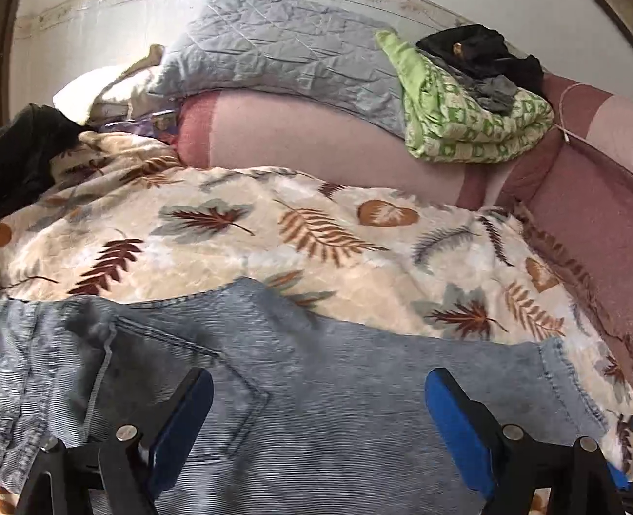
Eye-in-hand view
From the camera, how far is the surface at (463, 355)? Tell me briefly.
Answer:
The surface at (463, 355) appears at a camera distance of 11.3 inches.
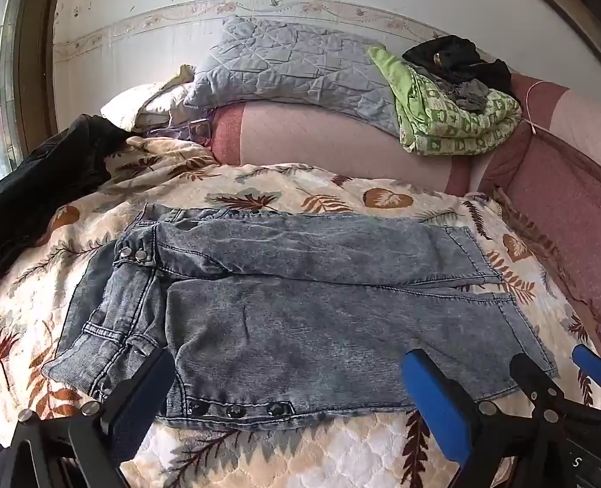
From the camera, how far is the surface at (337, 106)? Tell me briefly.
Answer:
The surface at (337, 106) appears at a camera distance of 26.1 inches.
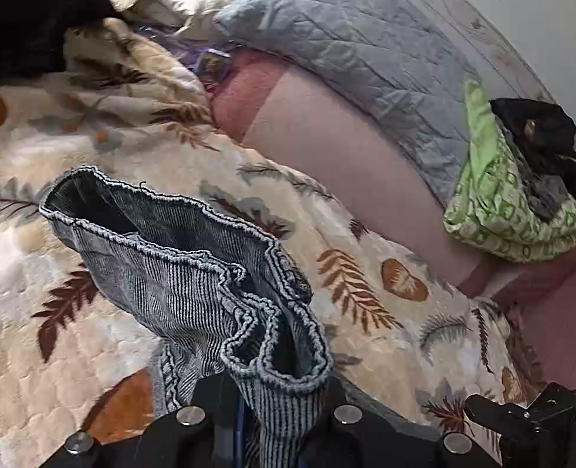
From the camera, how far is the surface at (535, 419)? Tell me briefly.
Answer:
The surface at (535, 419) appears at a camera distance of 5.9 inches.
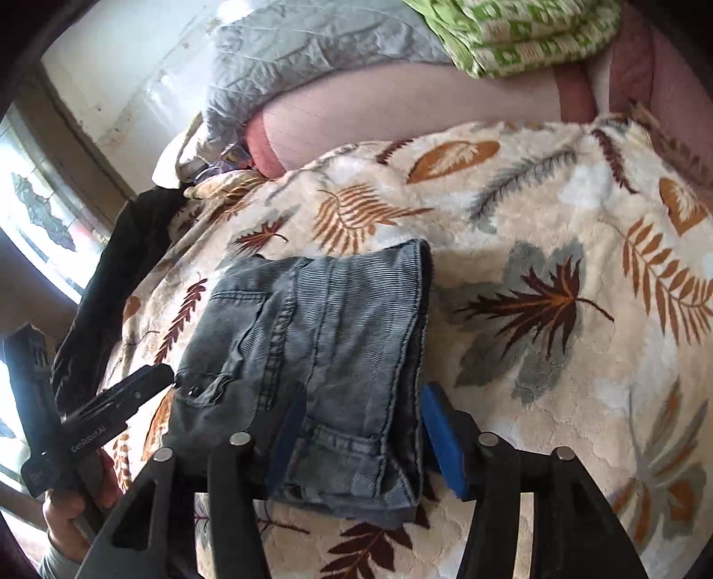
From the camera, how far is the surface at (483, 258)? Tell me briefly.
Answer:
The surface at (483, 258) appears at a camera distance of 8.9 inches.
